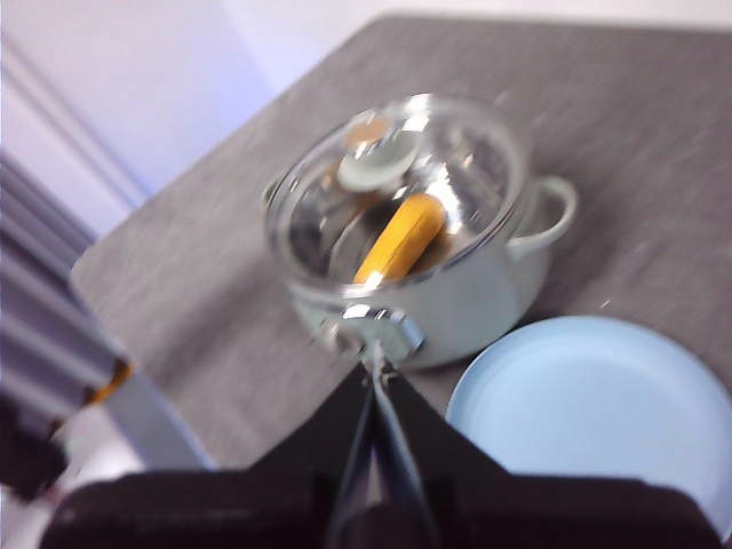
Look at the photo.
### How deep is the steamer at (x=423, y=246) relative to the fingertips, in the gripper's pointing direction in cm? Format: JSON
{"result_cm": 35.7}

